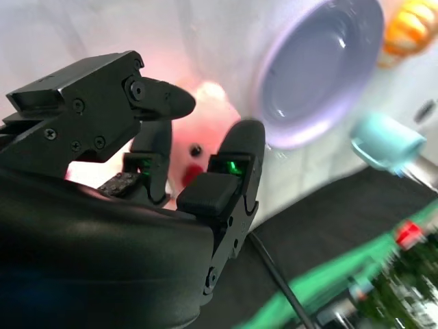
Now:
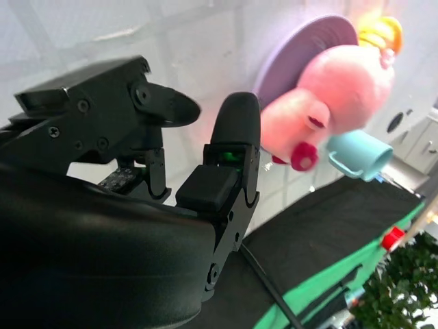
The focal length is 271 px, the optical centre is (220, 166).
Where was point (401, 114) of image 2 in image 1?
[432, 102]
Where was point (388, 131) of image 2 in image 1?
[417, 122]
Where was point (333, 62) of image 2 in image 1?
moved
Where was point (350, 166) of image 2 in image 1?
[375, 156]
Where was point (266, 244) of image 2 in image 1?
[275, 231]
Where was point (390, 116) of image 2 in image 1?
[420, 105]
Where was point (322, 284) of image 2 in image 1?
[329, 274]
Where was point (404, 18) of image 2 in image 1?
out of view
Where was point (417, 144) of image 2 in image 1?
out of view
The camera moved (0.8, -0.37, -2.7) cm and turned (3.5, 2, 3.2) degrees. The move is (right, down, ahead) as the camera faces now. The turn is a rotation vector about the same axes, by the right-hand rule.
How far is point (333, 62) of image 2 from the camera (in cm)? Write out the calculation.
Match in image 1: it moved, so can't triangulate
Depth by eye ~ 30.9 cm
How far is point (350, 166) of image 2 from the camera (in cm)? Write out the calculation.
Match in image 1: (375, 156)
Lens distortion: small
Corrected for the turn = (375, 156) rotated by (-3.5, -2, -3.2) degrees = (362, 164)
Disparity in x = 362 - 350 = 12 px
Pixels from centre = 362 - 220 = 142 px
Depth = (focal length * move right - pixels from centre * move ahead) / disparity = (271 * 0.8 - 142 * (-2.7)) / 12 = (216.8 - (-383.4)) / 12 = 600.2 / 12 = 50.0 cm
